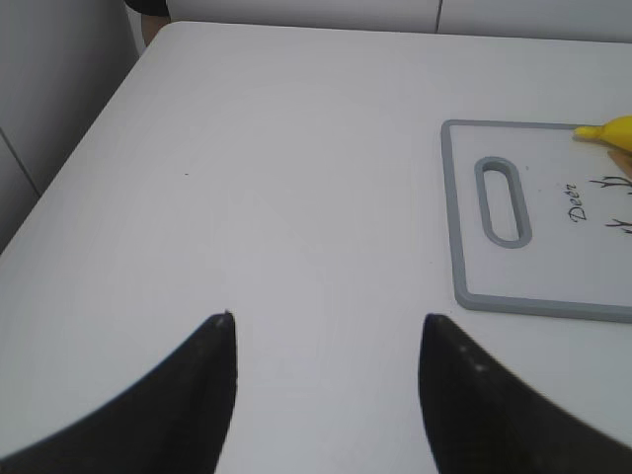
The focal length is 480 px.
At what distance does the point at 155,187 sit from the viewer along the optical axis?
48.2 centimetres

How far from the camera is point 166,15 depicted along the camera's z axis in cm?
73.1

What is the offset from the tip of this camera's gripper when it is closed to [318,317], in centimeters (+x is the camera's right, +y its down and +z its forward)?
(-0.2, 4.3, 26.2)

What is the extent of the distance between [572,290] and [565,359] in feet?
0.191

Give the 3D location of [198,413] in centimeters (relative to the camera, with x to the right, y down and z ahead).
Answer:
(-2.2, 3.5, 8.8)

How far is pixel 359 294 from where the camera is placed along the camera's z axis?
0.394 meters

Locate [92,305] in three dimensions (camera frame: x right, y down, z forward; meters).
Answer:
(-0.184, 0.068, 0.397)

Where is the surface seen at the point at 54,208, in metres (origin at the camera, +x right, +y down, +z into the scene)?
(-0.253, -0.013, 0.468)

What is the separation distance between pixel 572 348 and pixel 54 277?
418 millimetres

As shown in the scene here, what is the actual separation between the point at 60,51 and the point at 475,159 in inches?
19.34

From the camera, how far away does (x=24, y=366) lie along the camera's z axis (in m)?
0.364

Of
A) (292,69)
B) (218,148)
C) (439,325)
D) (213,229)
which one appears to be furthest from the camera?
(292,69)

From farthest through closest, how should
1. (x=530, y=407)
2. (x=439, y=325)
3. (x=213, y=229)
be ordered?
(x=213, y=229) → (x=439, y=325) → (x=530, y=407)

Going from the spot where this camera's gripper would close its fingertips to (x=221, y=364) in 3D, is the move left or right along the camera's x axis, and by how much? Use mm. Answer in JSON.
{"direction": "left", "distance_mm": 23}

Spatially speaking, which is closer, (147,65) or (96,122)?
(96,122)

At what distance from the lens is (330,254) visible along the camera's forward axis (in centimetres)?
42.1

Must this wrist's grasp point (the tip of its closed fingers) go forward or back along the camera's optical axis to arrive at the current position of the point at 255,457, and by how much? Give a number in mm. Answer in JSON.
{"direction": "forward", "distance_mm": 198}

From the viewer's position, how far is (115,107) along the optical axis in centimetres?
57.0

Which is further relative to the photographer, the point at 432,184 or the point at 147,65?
the point at 147,65

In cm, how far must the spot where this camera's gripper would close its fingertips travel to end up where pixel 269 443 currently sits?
23.5

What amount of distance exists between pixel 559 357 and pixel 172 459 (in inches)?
13.81

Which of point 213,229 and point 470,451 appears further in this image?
point 213,229

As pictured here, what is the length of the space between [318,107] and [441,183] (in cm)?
17.5

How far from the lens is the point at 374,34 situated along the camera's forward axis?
655 millimetres

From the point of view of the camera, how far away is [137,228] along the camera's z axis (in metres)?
0.448

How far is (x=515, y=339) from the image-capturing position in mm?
367

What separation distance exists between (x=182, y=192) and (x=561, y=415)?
0.438 metres
